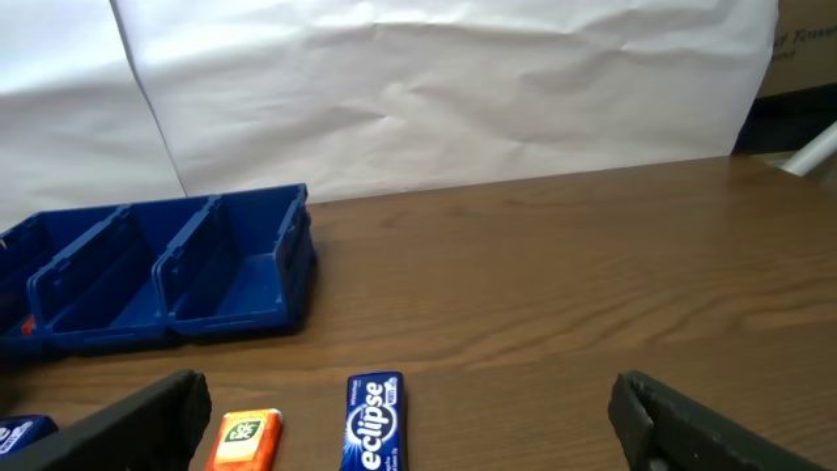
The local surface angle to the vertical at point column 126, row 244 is 2 degrees.
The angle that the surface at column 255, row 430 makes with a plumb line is 85 degrees.
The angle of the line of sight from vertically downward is 61 degrees.
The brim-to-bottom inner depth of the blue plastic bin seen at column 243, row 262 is 0.079 metres.
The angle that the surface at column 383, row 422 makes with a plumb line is 82 degrees.
